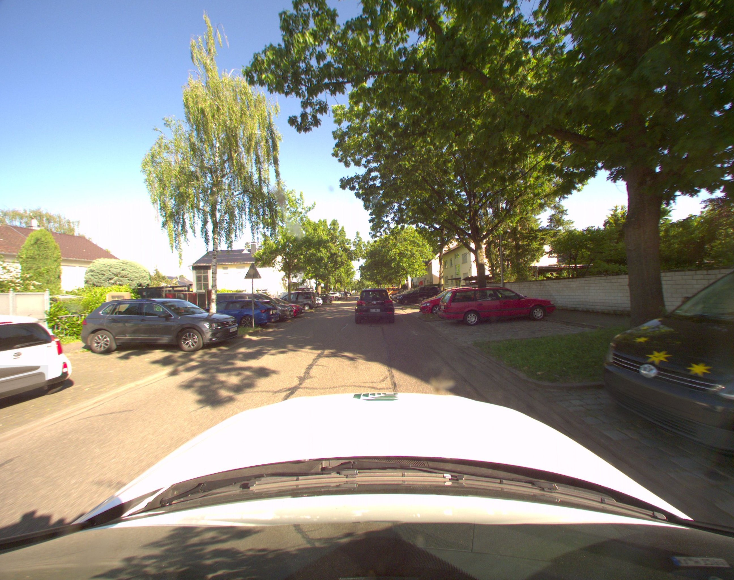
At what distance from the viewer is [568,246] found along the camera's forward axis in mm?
12509

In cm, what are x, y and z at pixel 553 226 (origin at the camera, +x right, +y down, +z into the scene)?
(1124, -382, 1705)

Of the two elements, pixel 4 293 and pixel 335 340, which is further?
pixel 4 293

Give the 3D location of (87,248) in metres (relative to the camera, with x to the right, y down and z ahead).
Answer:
(-28.67, -3.93, 27.60)

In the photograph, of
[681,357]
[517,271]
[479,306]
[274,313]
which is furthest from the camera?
[517,271]

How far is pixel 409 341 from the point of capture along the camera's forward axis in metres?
8.34

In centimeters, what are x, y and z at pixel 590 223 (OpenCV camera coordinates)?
(1019, -298, 1282)

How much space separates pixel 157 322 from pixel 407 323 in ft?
31.1

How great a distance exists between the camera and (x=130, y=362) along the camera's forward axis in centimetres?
774

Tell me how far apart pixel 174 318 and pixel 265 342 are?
9.44 ft

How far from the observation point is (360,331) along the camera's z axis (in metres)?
10.9

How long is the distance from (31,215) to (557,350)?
48.1 meters

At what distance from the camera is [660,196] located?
5.31m

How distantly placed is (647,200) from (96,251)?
133 feet

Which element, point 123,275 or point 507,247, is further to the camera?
point 123,275

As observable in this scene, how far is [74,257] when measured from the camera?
2474 cm

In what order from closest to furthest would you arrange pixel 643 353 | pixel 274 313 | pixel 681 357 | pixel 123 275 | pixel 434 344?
pixel 681 357 < pixel 643 353 < pixel 434 344 < pixel 274 313 < pixel 123 275

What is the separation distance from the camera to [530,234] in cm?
1609

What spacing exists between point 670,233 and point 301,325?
26.4 m

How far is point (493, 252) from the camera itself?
1991 centimetres

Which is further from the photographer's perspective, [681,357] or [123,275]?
[123,275]

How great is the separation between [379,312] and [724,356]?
998 centimetres

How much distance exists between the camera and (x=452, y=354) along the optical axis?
6650mm
